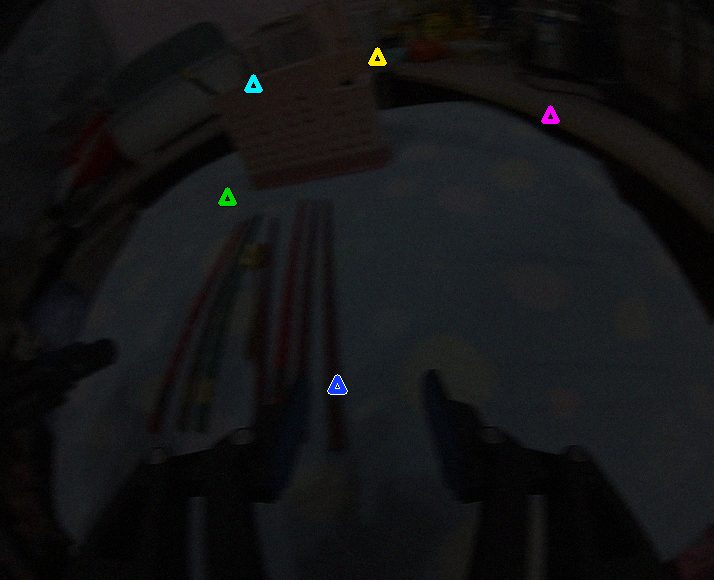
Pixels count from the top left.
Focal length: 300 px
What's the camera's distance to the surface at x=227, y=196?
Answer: 38.6 cm
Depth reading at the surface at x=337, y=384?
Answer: 16.6 cm
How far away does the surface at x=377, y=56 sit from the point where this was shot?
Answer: 73.9 cm
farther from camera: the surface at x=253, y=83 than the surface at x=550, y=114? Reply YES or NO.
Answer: NO
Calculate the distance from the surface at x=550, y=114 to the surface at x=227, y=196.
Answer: 49.2 cm
